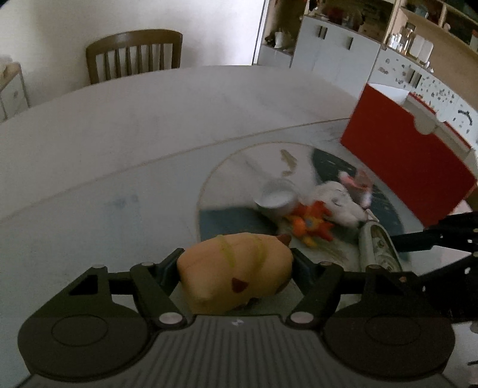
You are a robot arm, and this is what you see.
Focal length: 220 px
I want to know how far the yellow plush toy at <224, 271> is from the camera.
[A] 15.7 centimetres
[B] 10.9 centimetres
[B] 10.9 centimetres
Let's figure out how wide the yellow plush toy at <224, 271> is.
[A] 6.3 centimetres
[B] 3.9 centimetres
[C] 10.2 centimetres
[B] 3.9 centimetres
